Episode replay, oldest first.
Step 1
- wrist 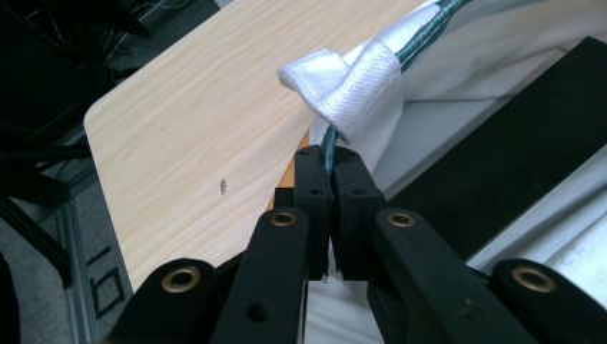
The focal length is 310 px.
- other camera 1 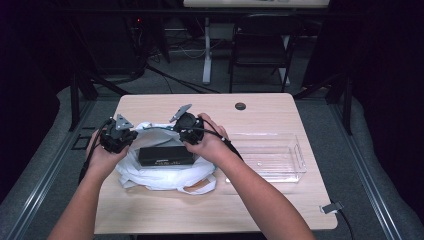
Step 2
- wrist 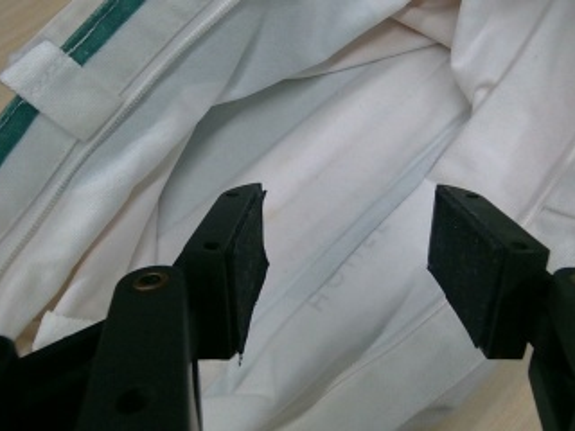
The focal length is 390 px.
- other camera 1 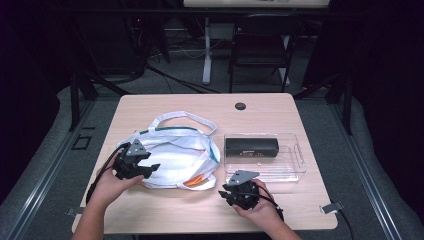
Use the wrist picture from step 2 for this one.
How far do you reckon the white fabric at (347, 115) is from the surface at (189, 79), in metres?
approx 0.090 m

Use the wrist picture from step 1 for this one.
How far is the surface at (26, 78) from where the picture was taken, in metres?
That's 1.085 m.

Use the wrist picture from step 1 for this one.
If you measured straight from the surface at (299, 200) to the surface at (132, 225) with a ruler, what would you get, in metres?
Roughly 0.261 m.

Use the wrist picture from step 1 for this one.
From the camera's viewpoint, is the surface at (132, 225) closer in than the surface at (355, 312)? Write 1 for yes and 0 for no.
0

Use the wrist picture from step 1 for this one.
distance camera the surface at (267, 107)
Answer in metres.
The surface at (267, 107) sits about 0.299 m away.

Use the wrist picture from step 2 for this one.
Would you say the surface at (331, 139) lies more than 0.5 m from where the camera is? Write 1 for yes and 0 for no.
0

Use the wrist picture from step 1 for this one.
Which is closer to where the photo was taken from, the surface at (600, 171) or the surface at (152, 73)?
The surface at (600, 171), it seems.

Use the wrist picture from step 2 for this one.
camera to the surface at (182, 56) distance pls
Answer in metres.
It's 0.183 m away.

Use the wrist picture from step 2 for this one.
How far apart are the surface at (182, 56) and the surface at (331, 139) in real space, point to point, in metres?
Best guess: 0.089 m.

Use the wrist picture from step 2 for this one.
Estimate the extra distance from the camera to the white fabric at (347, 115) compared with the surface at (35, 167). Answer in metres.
Roughly 0.066 m.

